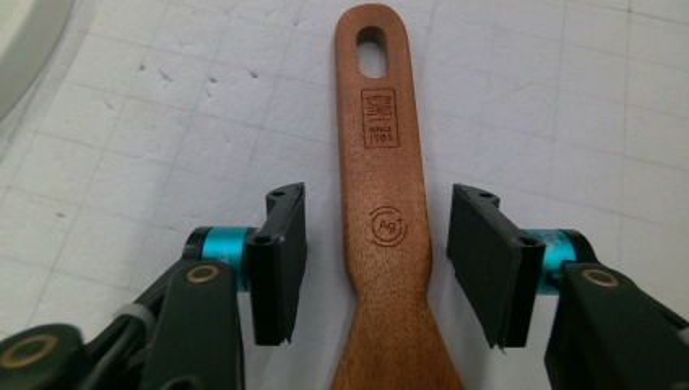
The image puts the point at x=499, y=47 at a depth of 12.7 centimetres.
The image puts the point at x=398, y=296 at a depth of 9.7 centimetres.
The image puts the spatula at x=385, y=163 at a depth of 10.6 centimetres.
The image puts the point at x=221, y=246 at a depth of 7.3 centimetres.
